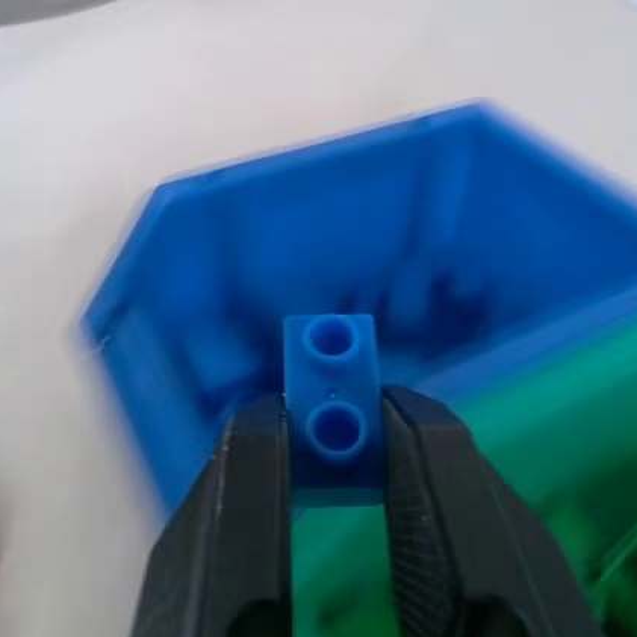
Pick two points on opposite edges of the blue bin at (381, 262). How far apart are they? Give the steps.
Real size ≈ 17.5 cm
Endpoints: (108, 370), (599, 176)
Size in the image = √((599 − 108)² + (370 − 176)²) = 528 px
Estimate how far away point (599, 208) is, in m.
0.196
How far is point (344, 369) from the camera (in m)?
0.096
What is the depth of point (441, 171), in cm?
24.3
